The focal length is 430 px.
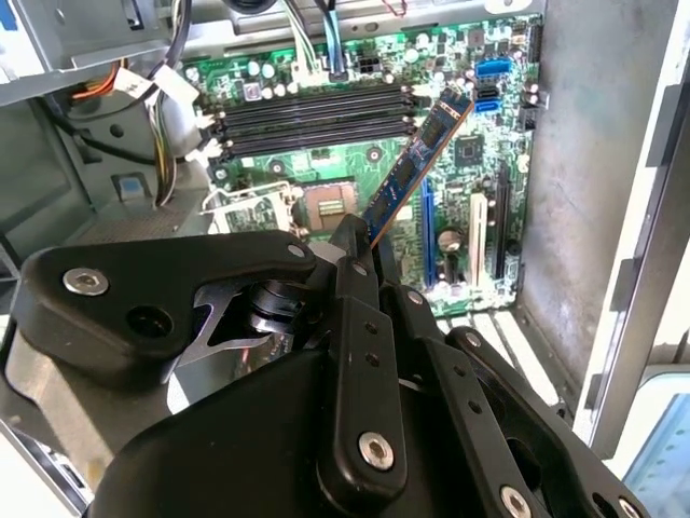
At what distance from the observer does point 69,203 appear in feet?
1.051

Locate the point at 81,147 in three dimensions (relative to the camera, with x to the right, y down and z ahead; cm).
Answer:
(-20.0, -8.5, 32.2)

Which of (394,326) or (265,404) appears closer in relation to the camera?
(265,404)

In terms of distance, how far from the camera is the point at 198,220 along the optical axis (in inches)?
12.28

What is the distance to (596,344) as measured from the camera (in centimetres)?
22.8

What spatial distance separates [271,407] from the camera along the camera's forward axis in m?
0.071

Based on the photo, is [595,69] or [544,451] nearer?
[544,451]

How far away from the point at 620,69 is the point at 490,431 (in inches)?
8.86

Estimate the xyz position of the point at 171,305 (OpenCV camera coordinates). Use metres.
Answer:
(-0.031, 0.008, 0.076)

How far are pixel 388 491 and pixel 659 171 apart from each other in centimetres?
18.5

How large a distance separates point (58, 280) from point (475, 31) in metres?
0.296

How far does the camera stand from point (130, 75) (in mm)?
266

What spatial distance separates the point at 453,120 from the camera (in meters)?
0.143

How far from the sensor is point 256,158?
0.322m

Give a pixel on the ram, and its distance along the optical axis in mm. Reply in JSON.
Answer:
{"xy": [416, 163], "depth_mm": 150}

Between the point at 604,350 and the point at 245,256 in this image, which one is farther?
the point at 604,350

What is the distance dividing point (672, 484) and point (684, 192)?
52.6cm

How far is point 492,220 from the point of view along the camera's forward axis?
1.128ft
